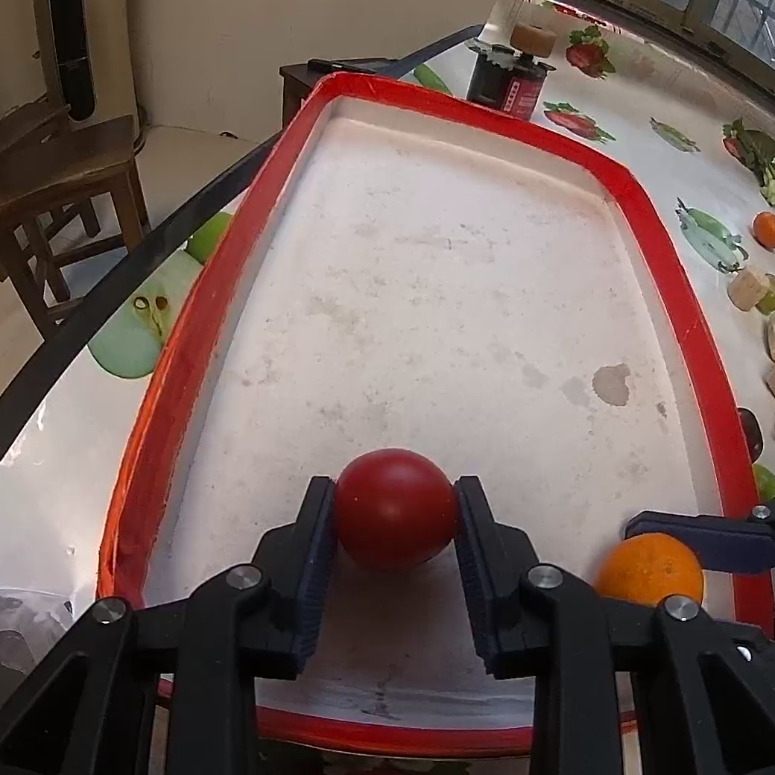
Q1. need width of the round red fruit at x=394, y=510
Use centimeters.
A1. Just about 3.1 centimeters.

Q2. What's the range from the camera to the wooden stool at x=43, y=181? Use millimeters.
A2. The wooden stool at x=43, y=181 sits about 659 millimeters away.

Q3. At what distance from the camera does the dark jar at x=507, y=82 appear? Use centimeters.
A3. Its depth is about 29.5 centimeters.

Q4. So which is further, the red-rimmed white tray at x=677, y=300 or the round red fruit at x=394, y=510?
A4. The red-rimmed white tray is further away.

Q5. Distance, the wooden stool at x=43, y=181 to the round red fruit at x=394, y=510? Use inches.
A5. Just about 38.7 inches.

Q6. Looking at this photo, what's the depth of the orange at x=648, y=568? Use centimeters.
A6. It's 10.9 centimeters away.

